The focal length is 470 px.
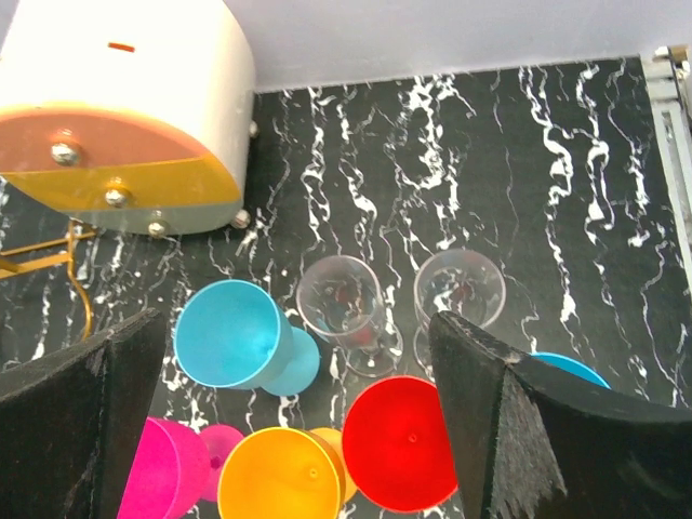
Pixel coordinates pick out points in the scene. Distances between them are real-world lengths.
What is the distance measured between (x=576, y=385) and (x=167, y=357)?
1.675ft

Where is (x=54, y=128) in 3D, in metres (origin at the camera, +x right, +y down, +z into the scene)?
(-0.233, -0.105, 0.359)

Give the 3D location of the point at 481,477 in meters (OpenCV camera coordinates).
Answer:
(0.030, 0.048, 0.105)

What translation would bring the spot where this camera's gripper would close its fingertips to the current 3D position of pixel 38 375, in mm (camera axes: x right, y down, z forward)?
(-43, 3, -62)

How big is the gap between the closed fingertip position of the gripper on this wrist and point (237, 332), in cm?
27.9

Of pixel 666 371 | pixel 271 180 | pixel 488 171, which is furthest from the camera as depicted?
pixel 271 180

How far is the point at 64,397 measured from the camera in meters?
0.085

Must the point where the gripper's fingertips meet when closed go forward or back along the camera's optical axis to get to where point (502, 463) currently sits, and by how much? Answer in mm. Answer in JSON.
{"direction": "back", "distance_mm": 54}

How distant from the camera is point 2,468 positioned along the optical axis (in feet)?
0.223

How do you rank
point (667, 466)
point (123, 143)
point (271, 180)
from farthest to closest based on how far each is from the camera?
point (271, 180) > point (123, 143) > point (667, 466)

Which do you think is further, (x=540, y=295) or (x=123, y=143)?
(x=540, y=295)

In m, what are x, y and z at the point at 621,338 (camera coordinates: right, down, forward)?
(0.263, 0.076, 0.460)

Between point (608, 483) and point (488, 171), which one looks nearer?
point (608, 483)

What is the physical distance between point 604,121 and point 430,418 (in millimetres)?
406

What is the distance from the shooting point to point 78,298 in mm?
566

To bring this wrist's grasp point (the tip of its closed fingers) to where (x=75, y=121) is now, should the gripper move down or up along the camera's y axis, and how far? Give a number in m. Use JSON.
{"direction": "up", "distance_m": 0.126}

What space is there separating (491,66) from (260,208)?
0.332 m

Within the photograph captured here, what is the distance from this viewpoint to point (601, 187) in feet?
1.684

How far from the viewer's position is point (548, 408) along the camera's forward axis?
0.248ft

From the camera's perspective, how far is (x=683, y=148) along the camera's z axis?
518mm

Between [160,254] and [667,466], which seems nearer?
[667,466]

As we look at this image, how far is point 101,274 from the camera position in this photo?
573mm

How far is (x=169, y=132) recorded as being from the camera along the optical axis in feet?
1.196

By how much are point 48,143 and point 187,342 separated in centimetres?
20.6

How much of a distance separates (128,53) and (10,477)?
0.372 meters

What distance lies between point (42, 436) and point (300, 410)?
423mm

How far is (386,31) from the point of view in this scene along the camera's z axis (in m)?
0.544
